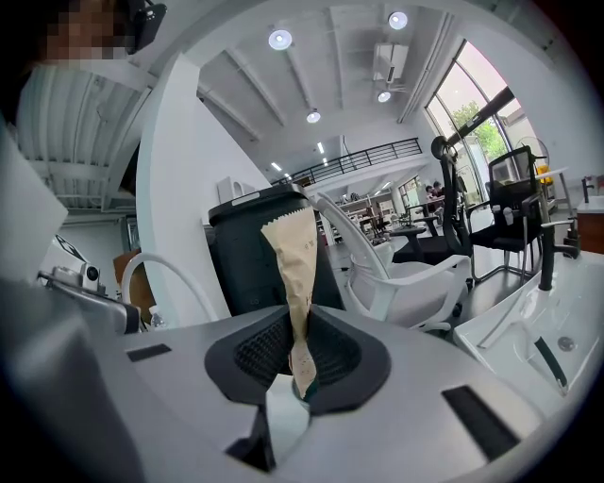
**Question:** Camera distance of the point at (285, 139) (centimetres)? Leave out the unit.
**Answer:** 492.5

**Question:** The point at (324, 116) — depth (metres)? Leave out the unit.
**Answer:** 4.263

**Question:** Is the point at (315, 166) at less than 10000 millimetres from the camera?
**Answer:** yep

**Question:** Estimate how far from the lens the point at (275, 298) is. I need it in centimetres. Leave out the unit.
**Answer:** 61.7

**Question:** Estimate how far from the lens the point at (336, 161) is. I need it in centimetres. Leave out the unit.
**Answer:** 529.1

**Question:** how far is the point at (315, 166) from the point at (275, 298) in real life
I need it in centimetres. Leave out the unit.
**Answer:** 568.5

